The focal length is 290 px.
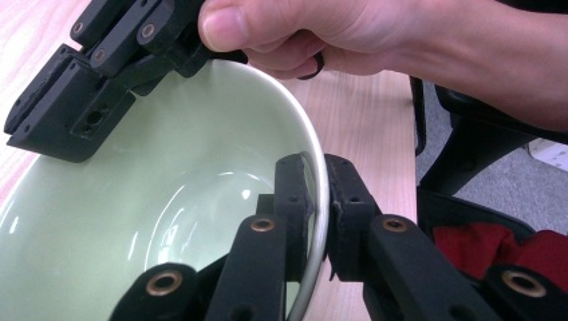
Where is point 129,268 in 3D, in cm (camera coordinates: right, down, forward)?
(-8.5, 5.9, 15.8)

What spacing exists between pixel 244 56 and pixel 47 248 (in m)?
0.115

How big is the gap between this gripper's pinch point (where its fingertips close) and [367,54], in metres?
0.088

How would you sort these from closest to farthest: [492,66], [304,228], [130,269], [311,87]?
[304,228] → [130,269] → [492,66] → [311,87]

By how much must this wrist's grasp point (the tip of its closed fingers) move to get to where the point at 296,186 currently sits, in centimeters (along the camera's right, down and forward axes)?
(-0.6, 0.0, -2.9)

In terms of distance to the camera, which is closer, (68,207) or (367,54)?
(68,207)

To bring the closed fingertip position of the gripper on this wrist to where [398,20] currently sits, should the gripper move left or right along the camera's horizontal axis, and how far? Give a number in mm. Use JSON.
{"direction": "right", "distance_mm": 44}

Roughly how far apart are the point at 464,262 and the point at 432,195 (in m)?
0.099

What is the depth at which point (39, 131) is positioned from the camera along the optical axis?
0.104 m

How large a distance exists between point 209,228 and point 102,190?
0.061 metres

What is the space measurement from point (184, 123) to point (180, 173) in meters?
0.033

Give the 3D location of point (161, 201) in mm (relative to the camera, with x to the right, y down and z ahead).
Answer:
(-74, 25, 173)

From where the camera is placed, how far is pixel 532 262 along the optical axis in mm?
314

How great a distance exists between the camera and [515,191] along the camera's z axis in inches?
44.36

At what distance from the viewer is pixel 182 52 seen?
0.103 metres

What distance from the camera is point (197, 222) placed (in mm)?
176

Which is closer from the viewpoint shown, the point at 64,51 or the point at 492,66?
the point at 64,51

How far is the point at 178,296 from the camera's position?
5.3cm

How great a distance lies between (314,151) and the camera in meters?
0.091

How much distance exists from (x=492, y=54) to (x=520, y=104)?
0.069m

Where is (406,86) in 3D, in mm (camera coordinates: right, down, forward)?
(135, -82, 320)

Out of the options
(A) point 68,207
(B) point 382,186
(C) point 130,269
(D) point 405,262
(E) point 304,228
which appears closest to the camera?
(D) point 405,262

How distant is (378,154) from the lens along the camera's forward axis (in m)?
0.265

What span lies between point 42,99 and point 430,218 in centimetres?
41.4

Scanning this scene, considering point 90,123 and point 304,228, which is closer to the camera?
point 304,228

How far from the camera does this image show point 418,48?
16.6cm

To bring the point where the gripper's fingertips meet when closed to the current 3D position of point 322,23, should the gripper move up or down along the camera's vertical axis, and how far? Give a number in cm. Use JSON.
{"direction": "up", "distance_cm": 6.3}
